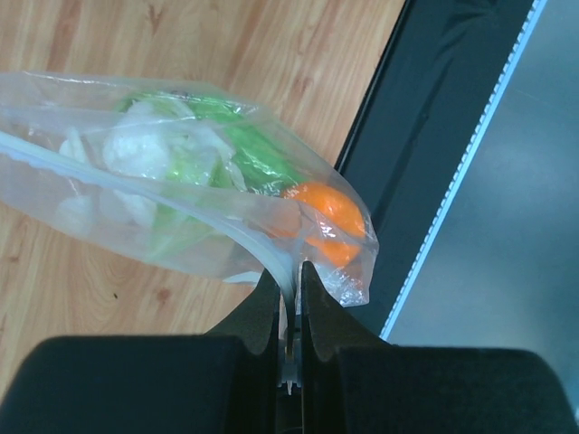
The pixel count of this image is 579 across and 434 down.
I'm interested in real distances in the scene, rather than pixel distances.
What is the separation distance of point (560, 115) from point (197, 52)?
1.273ft

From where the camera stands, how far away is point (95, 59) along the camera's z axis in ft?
0.997

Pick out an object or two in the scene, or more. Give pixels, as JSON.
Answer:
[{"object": "white cauliflower", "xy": [155, 149]}]

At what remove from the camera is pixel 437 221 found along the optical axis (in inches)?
15.46

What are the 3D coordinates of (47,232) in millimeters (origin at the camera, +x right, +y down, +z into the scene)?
(-236, 13, 332)

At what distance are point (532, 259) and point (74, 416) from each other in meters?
0.505

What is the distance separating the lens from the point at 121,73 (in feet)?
1.017

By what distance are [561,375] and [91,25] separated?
0.682 metres

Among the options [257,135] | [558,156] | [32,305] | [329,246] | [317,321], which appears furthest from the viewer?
[558,156]

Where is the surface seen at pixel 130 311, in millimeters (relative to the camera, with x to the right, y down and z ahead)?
(-172, 96, 366)

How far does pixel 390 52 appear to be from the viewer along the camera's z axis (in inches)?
13.49

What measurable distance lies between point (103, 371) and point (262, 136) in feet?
0.999

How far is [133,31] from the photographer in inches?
11.94

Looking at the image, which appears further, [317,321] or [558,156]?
[558,156]

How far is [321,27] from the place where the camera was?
12.89 inches

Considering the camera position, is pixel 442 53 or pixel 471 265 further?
pixel 471 265

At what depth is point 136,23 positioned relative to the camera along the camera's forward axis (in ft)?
0.992

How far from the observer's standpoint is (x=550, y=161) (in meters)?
0.397
